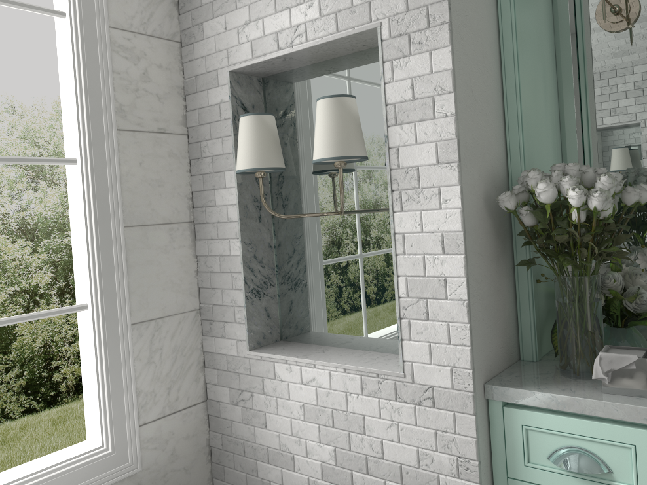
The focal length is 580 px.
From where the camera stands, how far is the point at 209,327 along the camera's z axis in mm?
2420

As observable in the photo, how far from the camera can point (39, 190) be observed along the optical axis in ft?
22.9

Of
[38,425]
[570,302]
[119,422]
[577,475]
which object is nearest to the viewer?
[577,475]

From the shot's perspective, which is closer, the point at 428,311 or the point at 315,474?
the point at 428,311

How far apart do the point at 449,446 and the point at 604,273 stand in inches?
29.3

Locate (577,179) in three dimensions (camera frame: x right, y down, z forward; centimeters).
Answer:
(72, -18, 163)

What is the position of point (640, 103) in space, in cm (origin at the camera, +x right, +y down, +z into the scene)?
(113, -50, 205)

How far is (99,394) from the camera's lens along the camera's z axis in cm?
210

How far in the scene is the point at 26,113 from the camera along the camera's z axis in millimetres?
6872

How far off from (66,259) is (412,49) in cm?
657

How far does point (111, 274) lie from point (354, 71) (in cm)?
115

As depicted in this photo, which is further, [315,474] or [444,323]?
[315,474]

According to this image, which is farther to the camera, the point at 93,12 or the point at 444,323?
the point at 93,12

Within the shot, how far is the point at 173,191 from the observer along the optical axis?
235 centimetres

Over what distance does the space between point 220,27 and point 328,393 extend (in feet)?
4.71

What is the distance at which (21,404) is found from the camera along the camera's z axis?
22.4 ft

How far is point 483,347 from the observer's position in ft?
5.76

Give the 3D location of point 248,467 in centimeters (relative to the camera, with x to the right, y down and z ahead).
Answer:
(-30, 89, 234)

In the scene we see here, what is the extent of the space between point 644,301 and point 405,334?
2.43 ft

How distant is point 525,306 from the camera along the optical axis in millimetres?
1939

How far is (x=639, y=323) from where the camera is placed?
1.83m

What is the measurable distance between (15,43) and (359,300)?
648 cm

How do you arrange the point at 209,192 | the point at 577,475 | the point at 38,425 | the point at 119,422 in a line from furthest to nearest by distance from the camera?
the point at 38,425, the point at 209,192, the point at 119,422, the point at 577,475
